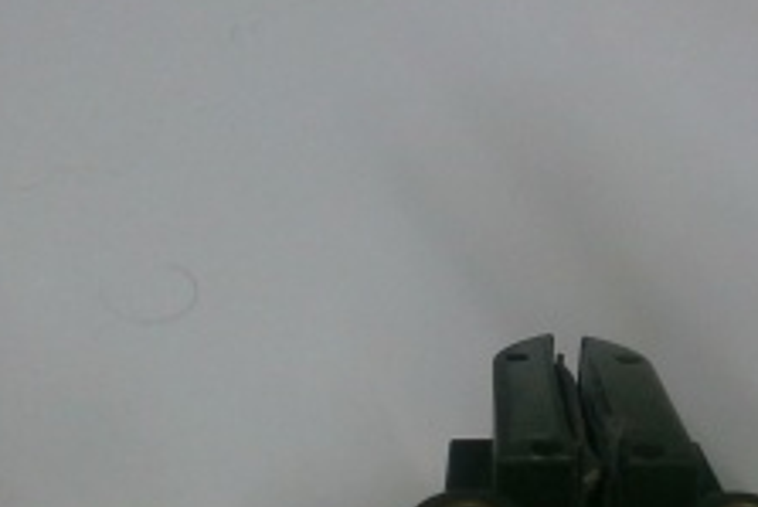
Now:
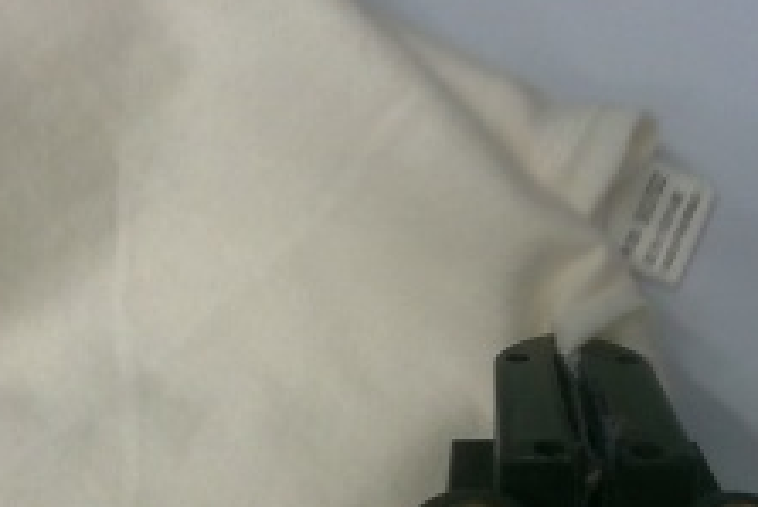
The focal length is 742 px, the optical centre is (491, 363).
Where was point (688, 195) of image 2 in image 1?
out of view
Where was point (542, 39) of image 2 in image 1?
out of view
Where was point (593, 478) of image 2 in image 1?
on the gripper
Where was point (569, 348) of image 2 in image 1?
moved
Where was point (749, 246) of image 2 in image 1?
out of view
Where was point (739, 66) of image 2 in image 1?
out of view
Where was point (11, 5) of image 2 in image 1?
out of view
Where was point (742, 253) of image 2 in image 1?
out of view
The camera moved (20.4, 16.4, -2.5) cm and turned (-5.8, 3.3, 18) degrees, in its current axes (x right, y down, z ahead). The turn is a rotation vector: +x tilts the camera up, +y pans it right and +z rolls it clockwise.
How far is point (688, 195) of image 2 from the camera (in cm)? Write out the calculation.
In image 1: out of view, so can't triangulate
Estimated depth ≈ 12.3 cm
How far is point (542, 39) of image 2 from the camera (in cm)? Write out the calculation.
In image 1: out of view, so can't triangulate
Estimated depth ≈ 13.6 cm
